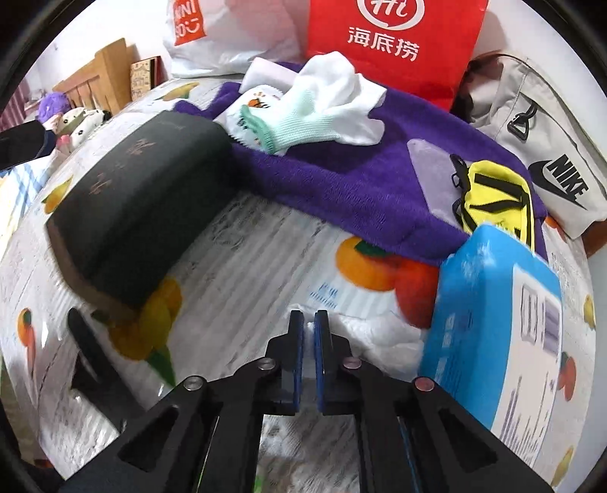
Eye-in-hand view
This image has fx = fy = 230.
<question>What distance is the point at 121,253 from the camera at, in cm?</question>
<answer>8.6 cm.</answer>
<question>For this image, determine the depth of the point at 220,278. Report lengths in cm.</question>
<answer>13.4 cm.</answer>
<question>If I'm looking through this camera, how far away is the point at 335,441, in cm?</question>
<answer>9.6 cm.</answer>
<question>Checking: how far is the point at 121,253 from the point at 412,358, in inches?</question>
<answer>6.1 in.</answer>
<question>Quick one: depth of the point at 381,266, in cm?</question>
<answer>14.5 cm.</answer>
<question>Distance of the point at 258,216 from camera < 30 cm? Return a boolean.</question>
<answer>True</answer>
